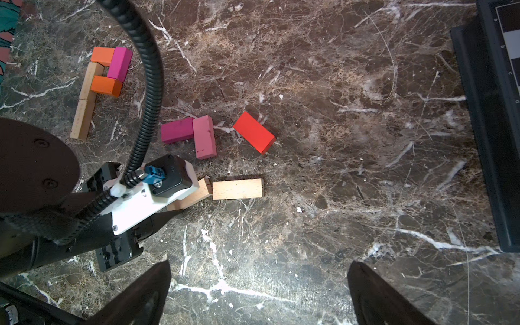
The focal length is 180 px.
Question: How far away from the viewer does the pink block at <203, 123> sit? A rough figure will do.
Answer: 289 millimetres.

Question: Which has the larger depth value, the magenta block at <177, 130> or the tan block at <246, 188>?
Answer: The magenta block.

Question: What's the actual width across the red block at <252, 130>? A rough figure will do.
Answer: 29 millimetres.

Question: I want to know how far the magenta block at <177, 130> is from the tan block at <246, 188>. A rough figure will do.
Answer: 149 millimetres.

